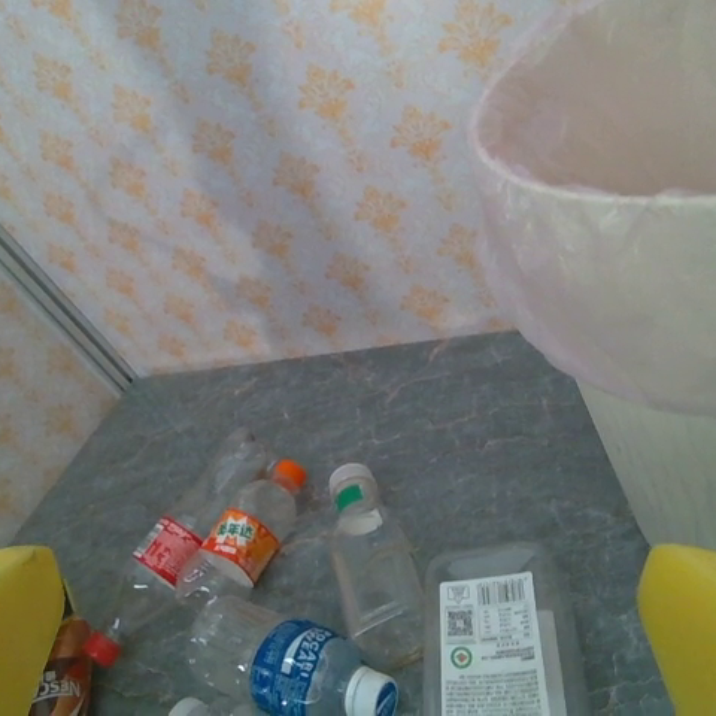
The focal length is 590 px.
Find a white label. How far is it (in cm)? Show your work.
Position in the image: (492, 660)
Endpoints: (442, 646), (540, 644)
Apparent size = √((540 − 442)² + (646 − 644)²) = 98 px
Physical size ≈ 5.7 cm
Depth = focal length × physical size / apparent size = 590 × 5.7 / 98 = 34.3 cm
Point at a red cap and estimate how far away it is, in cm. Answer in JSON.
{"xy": [100, 648], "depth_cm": 49.7}
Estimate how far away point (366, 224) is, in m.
0.613
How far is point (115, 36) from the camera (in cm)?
55.8
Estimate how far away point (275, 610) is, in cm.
49.1
